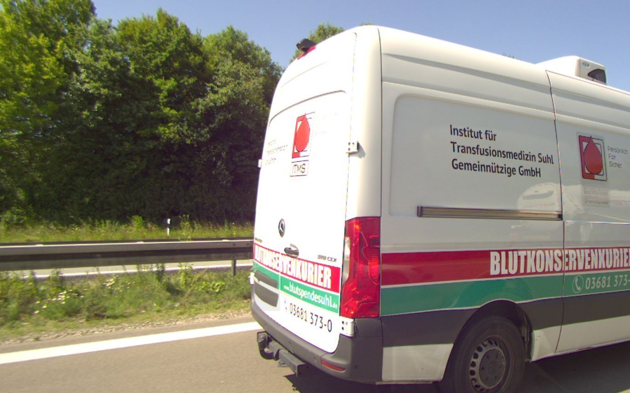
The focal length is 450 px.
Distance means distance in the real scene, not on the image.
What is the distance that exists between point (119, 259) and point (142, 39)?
99cm

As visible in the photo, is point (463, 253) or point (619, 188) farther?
point (619, 188)

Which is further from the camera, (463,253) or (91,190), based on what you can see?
(91,190)

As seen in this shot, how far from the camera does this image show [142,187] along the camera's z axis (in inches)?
1085

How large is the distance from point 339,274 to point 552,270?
6.17ft

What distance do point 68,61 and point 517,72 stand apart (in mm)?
3020

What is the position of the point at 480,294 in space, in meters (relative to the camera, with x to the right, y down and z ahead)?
(1.12, 0.64, 2.96)

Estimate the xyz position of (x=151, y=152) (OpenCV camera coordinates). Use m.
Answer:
(-9.82, -2.53, 28.29)

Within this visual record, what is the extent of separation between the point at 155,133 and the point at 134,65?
1106 inches

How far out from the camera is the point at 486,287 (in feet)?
9.86

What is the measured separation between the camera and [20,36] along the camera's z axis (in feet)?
6.56

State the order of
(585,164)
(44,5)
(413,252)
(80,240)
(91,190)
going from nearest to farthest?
1. (44,5)
2. (413,252)
3. (585,164)
4. (80,240)
5. (91,190)

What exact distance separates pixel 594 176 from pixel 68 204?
27.6 meters

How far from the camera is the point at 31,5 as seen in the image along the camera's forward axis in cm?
204

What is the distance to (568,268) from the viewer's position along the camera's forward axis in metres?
3.41

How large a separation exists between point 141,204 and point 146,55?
26853 millimetres

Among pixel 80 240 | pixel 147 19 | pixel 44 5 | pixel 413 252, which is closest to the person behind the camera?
pixel 44 5

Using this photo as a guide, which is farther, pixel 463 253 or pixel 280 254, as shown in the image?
pixel 463 253

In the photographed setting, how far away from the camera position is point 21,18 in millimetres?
2005

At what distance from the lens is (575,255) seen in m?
3.49

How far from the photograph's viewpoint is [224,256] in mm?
2308

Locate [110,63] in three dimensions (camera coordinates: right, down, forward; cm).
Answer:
(-92, -58, 213)

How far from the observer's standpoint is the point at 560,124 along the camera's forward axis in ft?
11.6
